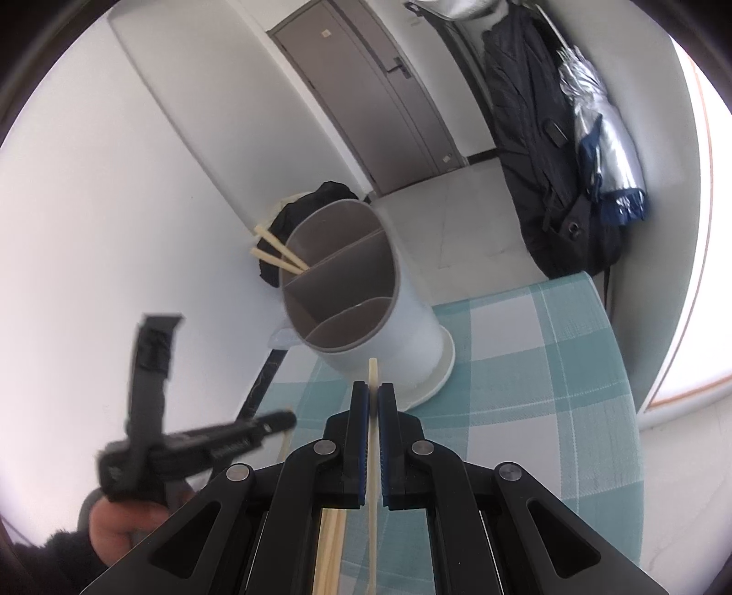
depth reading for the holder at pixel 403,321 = 8.2 inches
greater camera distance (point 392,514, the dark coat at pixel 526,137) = the dark coat at pixel 526,137
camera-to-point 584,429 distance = 6.1 inches
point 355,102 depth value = 72.6 inches
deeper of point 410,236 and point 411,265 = point 410,236
